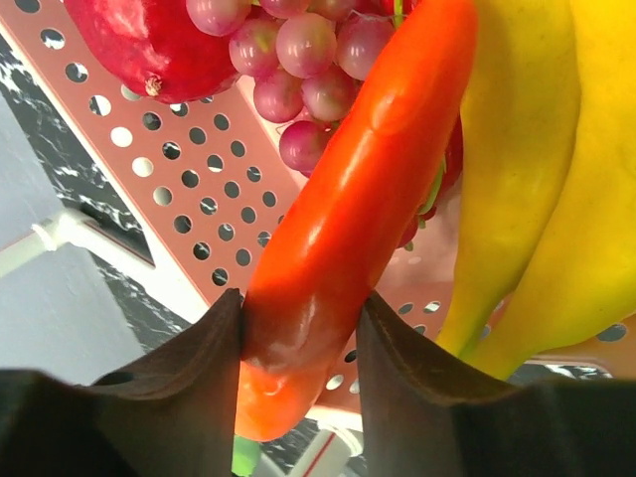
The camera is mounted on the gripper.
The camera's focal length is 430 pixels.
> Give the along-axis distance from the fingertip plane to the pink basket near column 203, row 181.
About 6.9 centimetres.
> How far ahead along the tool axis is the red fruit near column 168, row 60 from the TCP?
About 6.2 centimetres.
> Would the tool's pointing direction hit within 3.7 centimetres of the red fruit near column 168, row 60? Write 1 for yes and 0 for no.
0
